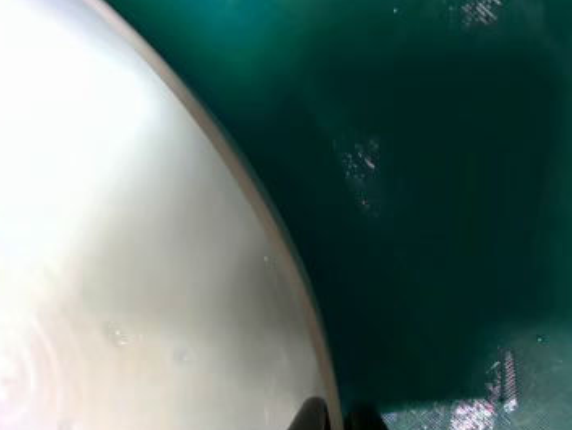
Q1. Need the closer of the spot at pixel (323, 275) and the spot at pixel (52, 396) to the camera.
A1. spot at pixel (323, 275)

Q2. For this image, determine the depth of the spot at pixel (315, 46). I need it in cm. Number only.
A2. 8.5

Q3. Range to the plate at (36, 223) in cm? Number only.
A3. 10.6

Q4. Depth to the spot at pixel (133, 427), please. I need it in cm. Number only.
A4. 11.4

